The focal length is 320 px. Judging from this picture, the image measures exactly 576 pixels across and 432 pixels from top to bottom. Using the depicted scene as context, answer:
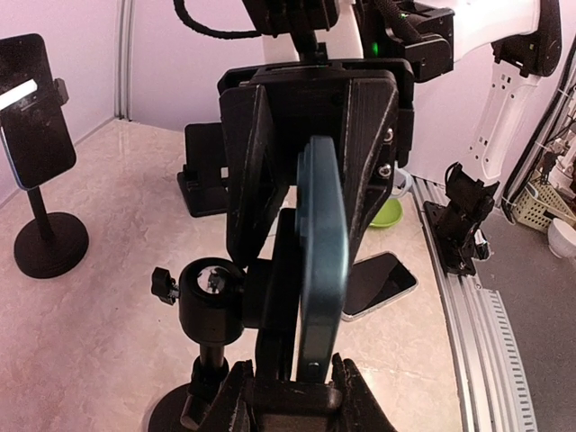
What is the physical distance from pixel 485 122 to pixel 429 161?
1.029ft

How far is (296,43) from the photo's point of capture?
0.133 metres

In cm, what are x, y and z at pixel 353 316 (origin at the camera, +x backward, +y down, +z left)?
(-36.8, 12.1, -7.8)

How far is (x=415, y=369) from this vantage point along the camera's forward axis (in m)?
0.330

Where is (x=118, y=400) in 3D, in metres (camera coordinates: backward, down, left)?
(-0.236, 0.173, 0.161)

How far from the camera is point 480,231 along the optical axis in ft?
1.883

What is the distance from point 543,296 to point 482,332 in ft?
0.770

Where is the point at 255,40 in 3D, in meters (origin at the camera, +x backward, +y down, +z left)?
(-0.591, -0.367, 0.070)

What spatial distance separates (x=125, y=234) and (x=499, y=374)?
21.79 inches

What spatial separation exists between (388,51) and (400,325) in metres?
0.325

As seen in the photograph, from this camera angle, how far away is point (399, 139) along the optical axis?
0.153 metres

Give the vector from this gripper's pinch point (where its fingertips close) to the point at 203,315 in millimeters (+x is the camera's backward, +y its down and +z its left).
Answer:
(-10, -16, 31)

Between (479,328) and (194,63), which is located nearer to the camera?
(479,328)

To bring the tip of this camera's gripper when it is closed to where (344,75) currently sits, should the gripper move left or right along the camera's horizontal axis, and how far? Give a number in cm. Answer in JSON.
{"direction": "right", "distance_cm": 2.4}

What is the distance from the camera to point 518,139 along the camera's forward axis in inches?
24.43

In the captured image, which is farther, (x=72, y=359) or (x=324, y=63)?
(x=72, y=359)

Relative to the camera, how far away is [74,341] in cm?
26.4

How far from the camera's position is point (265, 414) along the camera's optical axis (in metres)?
0.064

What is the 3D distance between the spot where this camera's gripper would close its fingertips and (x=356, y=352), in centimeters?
27.8

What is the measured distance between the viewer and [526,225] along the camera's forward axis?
676mm

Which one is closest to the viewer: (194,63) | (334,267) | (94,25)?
(334,267)

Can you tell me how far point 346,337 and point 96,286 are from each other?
30.2 cm

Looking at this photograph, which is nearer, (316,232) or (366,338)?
(316,232)

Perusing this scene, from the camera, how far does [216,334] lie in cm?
10.8

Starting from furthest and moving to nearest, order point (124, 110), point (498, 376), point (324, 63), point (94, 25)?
point (124, 110) > point (94, 25) > point (498, 376) > point (324, 63)

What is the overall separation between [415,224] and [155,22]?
70.4cm

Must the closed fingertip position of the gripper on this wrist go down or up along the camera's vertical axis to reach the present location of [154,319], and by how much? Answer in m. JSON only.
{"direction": "down", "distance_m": 0.062}
